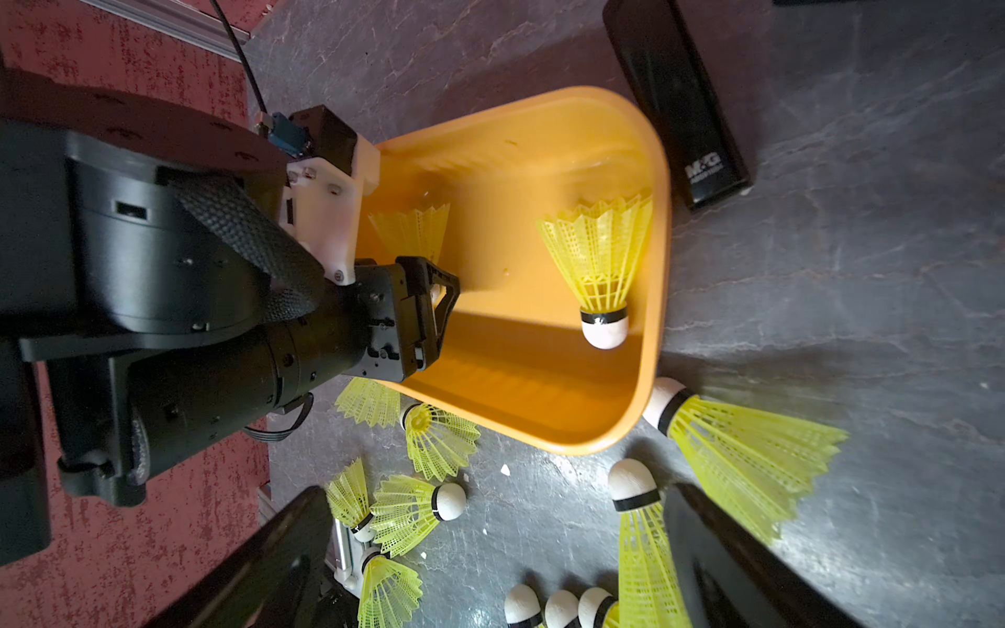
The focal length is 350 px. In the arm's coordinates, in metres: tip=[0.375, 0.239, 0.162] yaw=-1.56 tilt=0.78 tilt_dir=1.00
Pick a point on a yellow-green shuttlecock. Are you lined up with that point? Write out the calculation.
Yellow-green shuttlecock: pixel (413, 504)
Where the gripper would land if lowered straight down: (614, 419)
Offset right in the picture ≈ -0.187 m
Offset up in the picture ≈ -0.126 m
Picture right, in the arm's axes = (cos(yaw), sin(yaw)) = (cos(-1.56), sin(-1.56)) = (0.011, -1.000)
Picture up, in the arm's axes = (-sin(yaw), cos(yaw)) = (1.000, 0.011)
Move = offset right × picture right + offset up × picture up = -0.187 × (0.011, -1.000) + (-0.126) × (1.000, 0.011) = (-0.128, 0.186) m
Target = tip + move = (0.375, 0.239) + (-0.128, 0.186) = (0.247, 0.425) m
Length of the move = √((-0.128)² + 0.186²) = 0.226 m
Lined up (within 0.02 m)? 0.226 ≥ 0.02, so no
